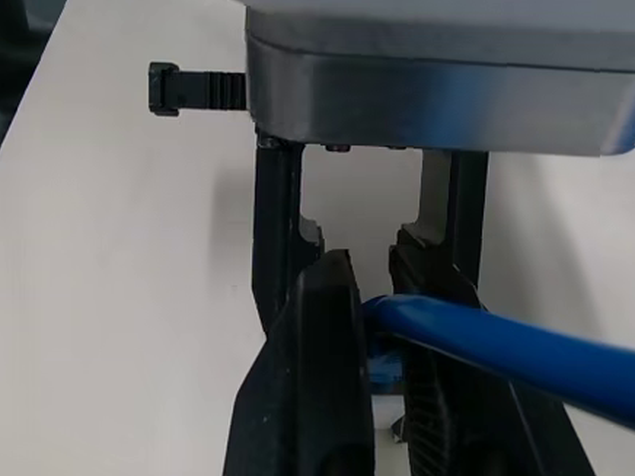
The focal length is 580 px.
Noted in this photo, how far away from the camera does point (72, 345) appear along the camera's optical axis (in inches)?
6.21

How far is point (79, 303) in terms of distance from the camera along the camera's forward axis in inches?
6.45

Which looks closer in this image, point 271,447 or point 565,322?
point 271,447

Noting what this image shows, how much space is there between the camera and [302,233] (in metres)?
0.117

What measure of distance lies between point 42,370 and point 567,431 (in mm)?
137

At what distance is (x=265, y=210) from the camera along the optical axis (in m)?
0.114

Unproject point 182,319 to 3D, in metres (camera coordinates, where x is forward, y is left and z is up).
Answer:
(0.162, 0.038, -0.023)

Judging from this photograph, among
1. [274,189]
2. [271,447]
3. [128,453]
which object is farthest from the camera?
[128,453]

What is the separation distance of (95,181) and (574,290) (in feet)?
0.493

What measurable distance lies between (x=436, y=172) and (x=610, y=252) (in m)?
0.082

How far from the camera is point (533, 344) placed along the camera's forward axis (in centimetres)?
5.4

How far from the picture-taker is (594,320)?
15.9 centimetres

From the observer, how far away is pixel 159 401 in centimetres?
15.1

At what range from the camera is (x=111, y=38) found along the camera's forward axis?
0.715ft

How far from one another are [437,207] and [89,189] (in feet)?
0.388

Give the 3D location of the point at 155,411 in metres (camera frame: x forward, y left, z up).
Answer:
(0.149, 0.042, -0.045)

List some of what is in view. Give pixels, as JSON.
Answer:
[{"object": "blue cable", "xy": [584, 374]}]
